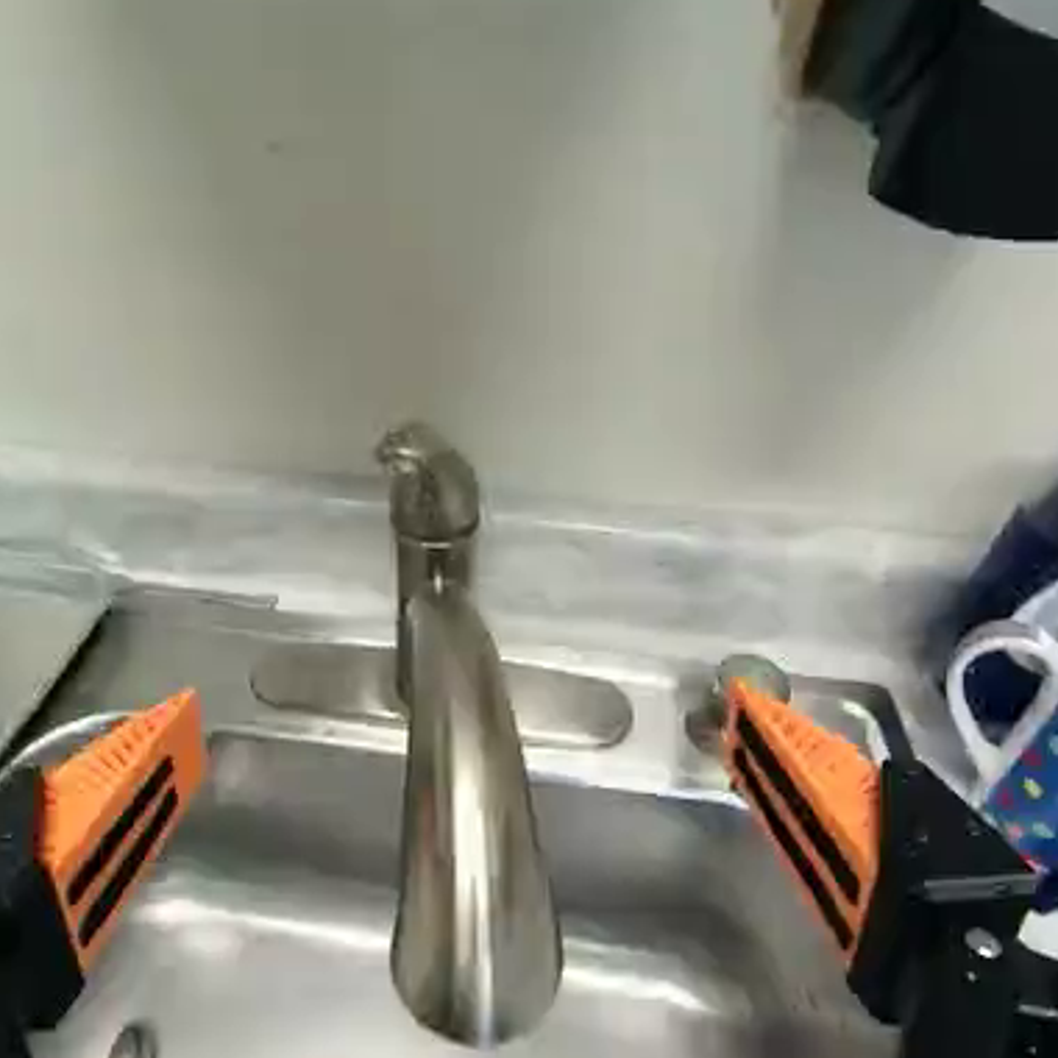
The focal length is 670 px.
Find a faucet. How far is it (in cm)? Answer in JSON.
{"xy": [474, 942], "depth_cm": 18.5}
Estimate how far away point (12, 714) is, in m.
0.417
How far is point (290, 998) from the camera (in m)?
0.505
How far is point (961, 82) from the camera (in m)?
0.214
